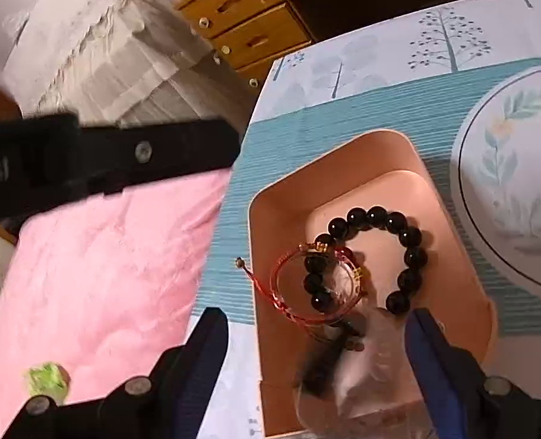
Where in the image can you see the pink tray? If something is missing from the image, reply "NOT_FOUND". -> (291,191)
Does this frame include the pink blanket? -> yep
For the log: distance between point (289,334) and point (73,46)? -> I get 158.6 cm.
